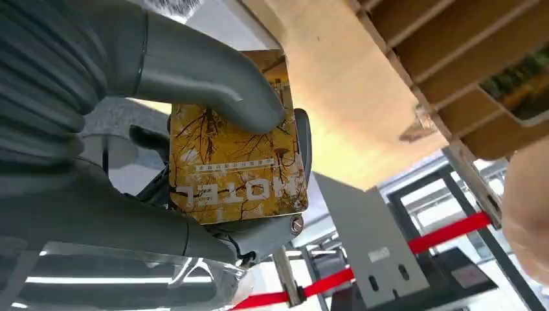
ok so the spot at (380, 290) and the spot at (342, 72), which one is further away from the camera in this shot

the spot at (380, 290)

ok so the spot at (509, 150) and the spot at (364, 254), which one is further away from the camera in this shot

the spot at (364, 254)

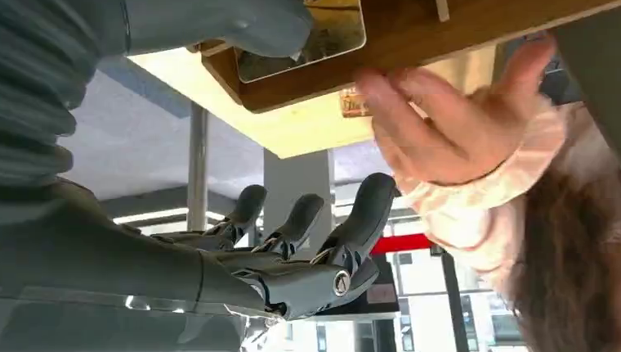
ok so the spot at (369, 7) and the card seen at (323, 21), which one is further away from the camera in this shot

the spot at (369, 7)

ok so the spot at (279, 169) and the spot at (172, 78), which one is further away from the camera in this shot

the spot at (279, 169)

